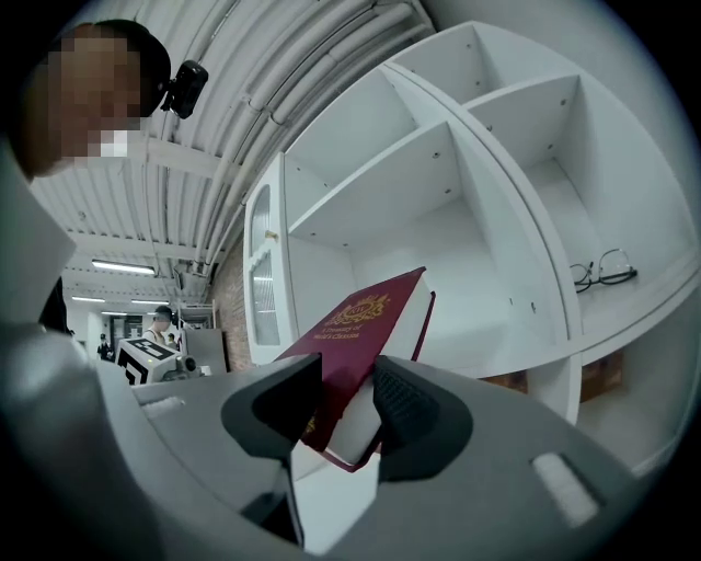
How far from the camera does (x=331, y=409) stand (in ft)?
0.305

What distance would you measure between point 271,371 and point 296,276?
0.302 meters

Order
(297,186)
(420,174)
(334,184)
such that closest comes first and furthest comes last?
1. (420,174)
2. (297,186)
3. (334,184)

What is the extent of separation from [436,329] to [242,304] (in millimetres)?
1669

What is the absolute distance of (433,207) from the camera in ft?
1.233

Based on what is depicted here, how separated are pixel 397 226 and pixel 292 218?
0.283m

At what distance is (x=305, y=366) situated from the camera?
0.091 meters

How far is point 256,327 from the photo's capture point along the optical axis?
461mm

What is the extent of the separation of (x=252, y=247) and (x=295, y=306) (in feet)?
1.069

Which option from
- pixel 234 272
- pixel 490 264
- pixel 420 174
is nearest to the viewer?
pixel 420 174

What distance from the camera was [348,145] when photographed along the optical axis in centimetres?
45.6

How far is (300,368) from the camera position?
87 millimetres

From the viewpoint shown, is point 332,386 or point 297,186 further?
point 297,186

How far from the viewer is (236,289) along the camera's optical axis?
64.03 inches

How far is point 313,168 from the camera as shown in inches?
20.49

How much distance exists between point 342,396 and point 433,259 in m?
0.381

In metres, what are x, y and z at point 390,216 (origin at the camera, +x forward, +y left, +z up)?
(0.388, -0.101, 0.152)

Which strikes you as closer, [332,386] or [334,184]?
[332,386]

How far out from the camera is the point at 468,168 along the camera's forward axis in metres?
0.196

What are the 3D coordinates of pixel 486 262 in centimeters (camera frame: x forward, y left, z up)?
(30.5, -30.5, 3.5)

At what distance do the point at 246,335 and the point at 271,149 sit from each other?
155.7 centimetres

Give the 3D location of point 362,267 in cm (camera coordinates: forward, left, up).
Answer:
(52.3, -3.9, 3.2)

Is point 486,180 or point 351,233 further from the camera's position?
point 351,233
